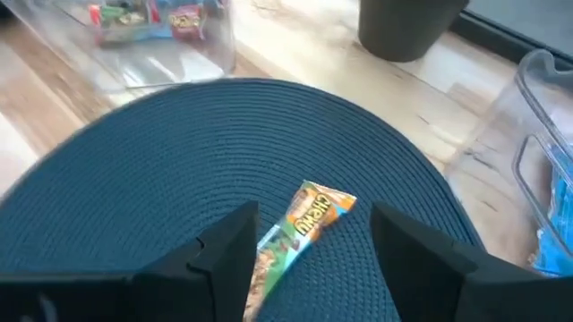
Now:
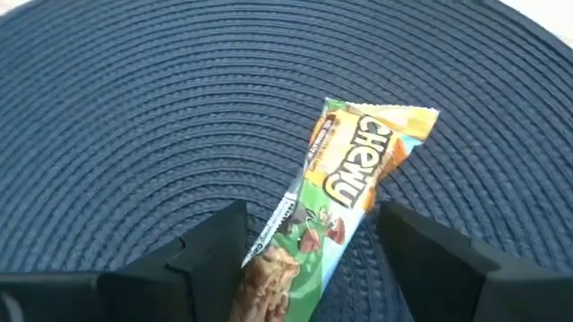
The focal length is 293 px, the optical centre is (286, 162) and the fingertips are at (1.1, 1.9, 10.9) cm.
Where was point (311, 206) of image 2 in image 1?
[286, 232]
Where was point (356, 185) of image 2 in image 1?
[309, 226]
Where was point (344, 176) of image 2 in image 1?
[304, 220]
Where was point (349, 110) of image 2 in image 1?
[313, 189]
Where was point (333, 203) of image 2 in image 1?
[296, 232]
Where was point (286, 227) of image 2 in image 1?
[273, 239]
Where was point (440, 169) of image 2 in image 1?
[352, 230]
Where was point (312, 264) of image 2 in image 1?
[281, 258]
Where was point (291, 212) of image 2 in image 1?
[276, 233]
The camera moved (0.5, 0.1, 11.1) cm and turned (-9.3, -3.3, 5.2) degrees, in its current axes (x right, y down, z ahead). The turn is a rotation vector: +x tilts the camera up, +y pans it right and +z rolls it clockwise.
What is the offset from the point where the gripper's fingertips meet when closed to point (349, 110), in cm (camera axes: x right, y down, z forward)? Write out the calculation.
Match in image 1: (313, 189)
Lens distortion: small
Without the rotation = (313, 189) rotated by (9.3, 3.3, -5.2) degrees = (330, 138)
Parallax in y = 138 - 110 = 28 px
Pixels from centre = 138 - 162 = -24 px
Depth = (focal length × move down - pixels from centre × move ahead) / parallax = (293 × 0.1 - (-24) × 11.1) / 28 = (29.3 - (-266.4)) / 28 = 295.7 / 28 = 10.6 cm
Right of the camera = (x - centre x) × depth / focal length = (349 - 286) × 10.6 / 293 = 2.3 cm
Down from the camera = (y - centre y) × depth / focal length = (110 - 162) × 10.6 / 293 = -1.9 cm
From the fingertips = (right, down, depth) - fingertips = (2.3, -1.9, 10.6) - (1.1, 1.9, 10.9) = (1.2, -3.8, -0.3) cm
Between the fingers? no
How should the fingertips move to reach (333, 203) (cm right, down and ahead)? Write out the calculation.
Match in image 1: (296, 232)
Lens distortion: small
Without the rotation = (296, 232) rotated by (9.3, 3.3, -5.2) degrees = (317, 182)
Parallax in y = 182 - 203 = -21 px
Pixels from centre = 182 - 162 = 20 px
Depth = (focal length × move down - pixels from centre × move ahead) / parallax = (293 × 0.1 - 20 × 11.1) / (-21) = (29.3 - 222) / (-21) = -192.7 / (-21) = 9.2 cm
Right of the camera = (x - centre x) × depth / focal length = (333 - 286) × 9.2 / 293 = 1.5 cm
Down from the camera = (y - centre y) × depth / focal length = (203 - 162) × 9.2 / 293 = 1.3 cm
From the fingertips = (right, down, depth) - fingertips = (1.5, 1.3, 9.2) - (1.1, 1.9, 10.9) = (0.4, -0.6, -1.7) cm
Between the fingers? maybe
